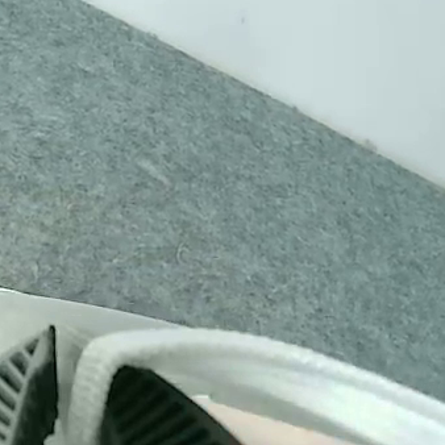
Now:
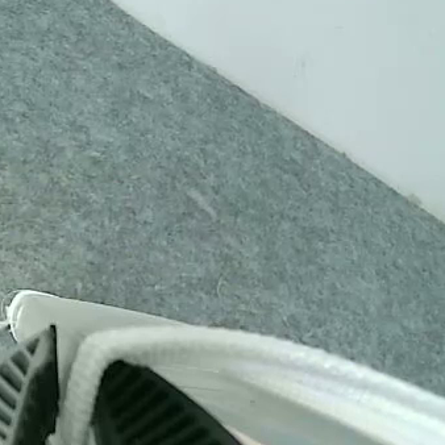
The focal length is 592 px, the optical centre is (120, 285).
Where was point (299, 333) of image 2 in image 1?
[264, 291]
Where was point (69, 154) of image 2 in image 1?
[13, 137]
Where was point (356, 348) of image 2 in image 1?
[323, 299]
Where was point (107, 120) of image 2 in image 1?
[49, 99]
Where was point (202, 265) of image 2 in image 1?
[159, 234]
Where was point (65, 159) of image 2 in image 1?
[9, 143]
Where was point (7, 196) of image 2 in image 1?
out of view
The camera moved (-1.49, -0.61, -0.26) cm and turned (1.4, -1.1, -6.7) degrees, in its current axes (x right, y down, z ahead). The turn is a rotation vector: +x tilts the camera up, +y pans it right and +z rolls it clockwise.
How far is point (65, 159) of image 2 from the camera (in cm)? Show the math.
Same point in image 1: (9, 143)
Lens distortion: small
Without the rotation = (9, 143) rotated by (-1.4, 1.1, 6.7) degrees = (38, 147)
Shift in x = 38 - 65 = -27 px
Pixels from centre = 38 - 120 = -82 px
Depth = (focal length × move right - pixels from centre × move ahead) / shift = (592 × (-1.49) - (-82) × (-0.26)) / (-27) = (-882.08 - 21.32) / (-27) = -903.4 / (-27) = 33.5 cm
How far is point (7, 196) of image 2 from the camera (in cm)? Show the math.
Same point in image 1: out of view, so can't triangulate
Estimated depth ≈ 31.8 cm
